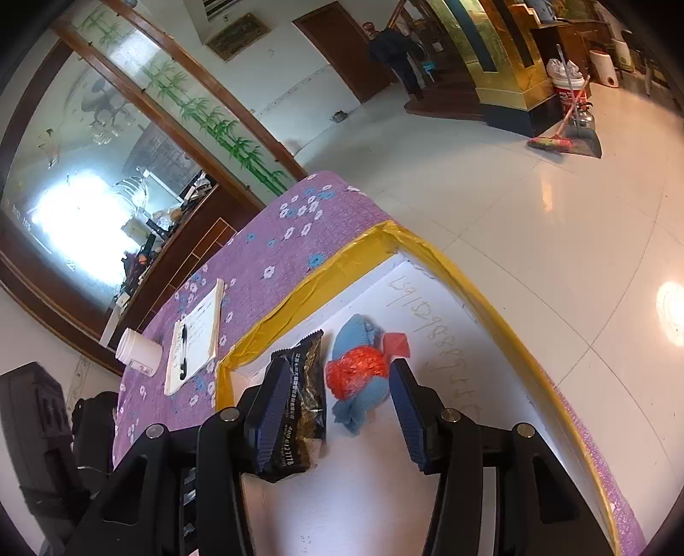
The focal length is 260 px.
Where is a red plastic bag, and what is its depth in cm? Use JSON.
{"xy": [347, 373], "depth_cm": 16.3}
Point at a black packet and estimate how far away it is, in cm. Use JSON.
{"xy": [300, 439], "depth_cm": 16.7}
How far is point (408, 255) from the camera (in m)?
0.203
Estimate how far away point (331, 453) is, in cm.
16.7
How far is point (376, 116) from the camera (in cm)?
285.4
